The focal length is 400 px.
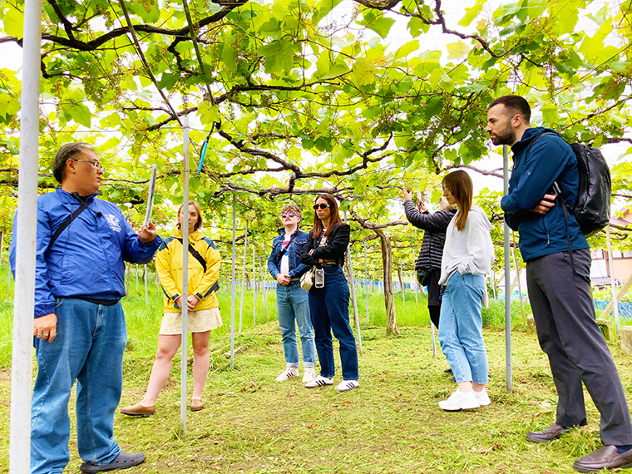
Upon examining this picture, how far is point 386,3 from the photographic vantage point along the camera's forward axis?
1.77 m

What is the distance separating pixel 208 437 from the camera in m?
2.56

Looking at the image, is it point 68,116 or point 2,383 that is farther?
point 2,383

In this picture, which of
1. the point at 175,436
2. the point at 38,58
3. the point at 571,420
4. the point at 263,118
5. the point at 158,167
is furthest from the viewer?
the point at 158,167

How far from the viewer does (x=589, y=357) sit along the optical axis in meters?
1.83

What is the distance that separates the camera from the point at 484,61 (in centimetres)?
230

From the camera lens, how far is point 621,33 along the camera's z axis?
2.01 metres

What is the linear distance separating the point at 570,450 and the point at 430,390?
56.0 inches

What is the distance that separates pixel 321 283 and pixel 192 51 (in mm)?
2041

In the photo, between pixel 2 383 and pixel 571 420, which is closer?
pixel 571 420

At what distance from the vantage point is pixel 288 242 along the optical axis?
4.19 m

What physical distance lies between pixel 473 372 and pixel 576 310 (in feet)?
3.77

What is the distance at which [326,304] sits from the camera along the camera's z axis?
11.5 ft

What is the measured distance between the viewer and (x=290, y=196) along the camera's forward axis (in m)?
5.71

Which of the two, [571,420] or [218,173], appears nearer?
[571,420]

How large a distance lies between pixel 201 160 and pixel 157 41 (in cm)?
80

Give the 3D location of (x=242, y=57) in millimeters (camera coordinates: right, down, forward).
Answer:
(-378, -921, 2076)

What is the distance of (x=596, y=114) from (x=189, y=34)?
276 centimetres

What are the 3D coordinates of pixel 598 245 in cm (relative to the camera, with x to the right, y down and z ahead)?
(678, 21, 970)

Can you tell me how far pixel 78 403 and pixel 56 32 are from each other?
6.02ft

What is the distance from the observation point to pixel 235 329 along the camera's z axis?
989 centimetres

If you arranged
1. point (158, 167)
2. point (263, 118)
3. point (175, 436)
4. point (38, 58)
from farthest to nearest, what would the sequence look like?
point (158, 167) > point (263, 118) > point (175, 436) > point (38, 58)

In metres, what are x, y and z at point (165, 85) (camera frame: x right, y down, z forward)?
(-0.83, -0.84, 2.23)
